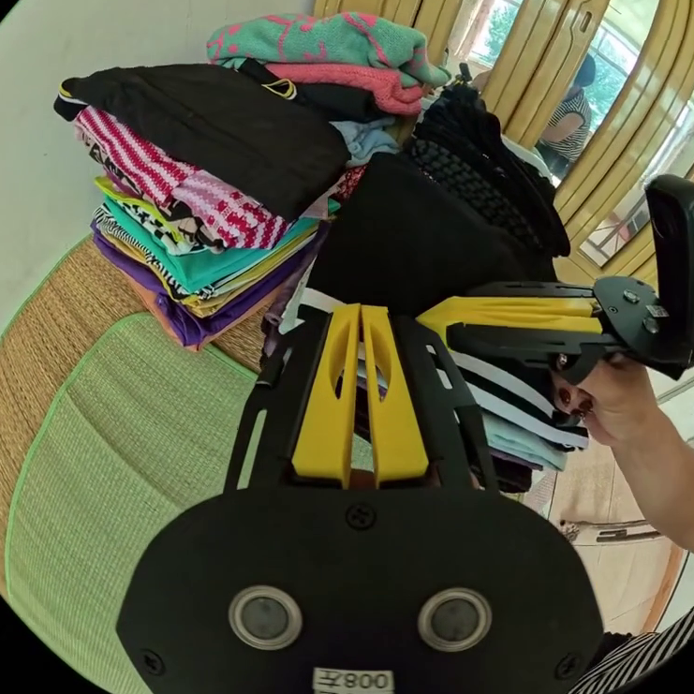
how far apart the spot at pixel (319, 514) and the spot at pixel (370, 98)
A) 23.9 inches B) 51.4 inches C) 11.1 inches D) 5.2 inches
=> A
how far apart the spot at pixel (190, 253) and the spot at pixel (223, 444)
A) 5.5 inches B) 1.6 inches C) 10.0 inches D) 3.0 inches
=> C
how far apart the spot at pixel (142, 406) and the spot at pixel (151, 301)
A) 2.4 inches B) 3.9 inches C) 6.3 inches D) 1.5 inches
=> C
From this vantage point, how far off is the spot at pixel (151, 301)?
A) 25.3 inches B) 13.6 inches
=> B
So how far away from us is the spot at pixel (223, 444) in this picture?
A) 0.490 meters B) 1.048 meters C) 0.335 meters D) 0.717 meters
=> C
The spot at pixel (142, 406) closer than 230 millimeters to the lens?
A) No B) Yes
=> A
